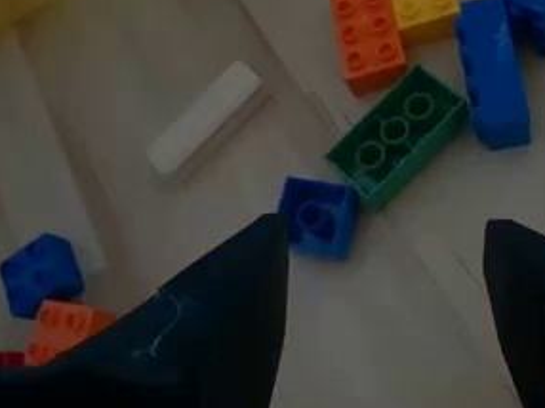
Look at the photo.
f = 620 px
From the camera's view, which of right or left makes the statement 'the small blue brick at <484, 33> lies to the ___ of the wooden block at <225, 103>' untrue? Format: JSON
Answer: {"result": "left"}
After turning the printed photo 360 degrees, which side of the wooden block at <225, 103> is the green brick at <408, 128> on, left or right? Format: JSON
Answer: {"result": "right"}
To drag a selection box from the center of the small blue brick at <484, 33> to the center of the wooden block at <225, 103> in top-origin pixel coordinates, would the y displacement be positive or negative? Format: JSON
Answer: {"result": "positive"}
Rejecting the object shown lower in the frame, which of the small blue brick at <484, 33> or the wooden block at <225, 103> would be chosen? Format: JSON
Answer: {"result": "the small blue brick"}
